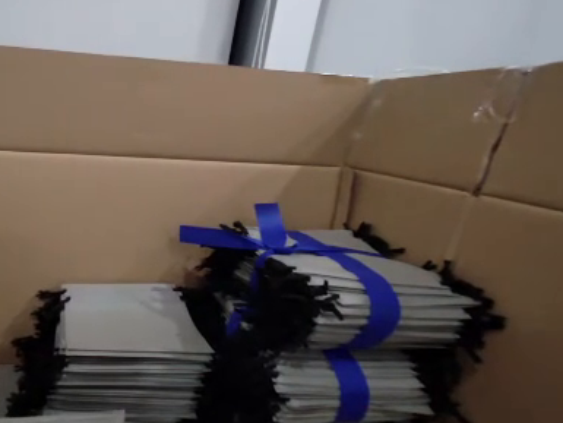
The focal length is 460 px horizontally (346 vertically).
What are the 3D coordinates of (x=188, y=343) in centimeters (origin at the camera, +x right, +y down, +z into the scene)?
(-11.2, 21.7, 56.3)

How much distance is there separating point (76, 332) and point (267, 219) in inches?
12.53

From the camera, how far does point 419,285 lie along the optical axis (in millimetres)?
557

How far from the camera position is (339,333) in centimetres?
50.7

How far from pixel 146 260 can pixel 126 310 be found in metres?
0.115

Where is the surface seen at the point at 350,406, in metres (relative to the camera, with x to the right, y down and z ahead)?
(0.068, 0.276, 0.542)

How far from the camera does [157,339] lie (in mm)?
553

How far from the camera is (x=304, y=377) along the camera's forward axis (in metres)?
0.521

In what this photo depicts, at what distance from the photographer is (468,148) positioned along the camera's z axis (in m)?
0.602

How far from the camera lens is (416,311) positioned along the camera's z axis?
1.783 ft

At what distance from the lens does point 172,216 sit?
0.695m

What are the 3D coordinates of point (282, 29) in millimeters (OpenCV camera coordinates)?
(-1, -392, 771)

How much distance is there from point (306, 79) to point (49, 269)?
1.701 feet

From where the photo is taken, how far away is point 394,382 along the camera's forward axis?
0.561 metres

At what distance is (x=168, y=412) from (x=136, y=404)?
4.3 cm

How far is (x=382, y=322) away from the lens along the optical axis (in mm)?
512

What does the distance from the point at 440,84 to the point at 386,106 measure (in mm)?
96

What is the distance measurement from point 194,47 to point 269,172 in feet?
1.015
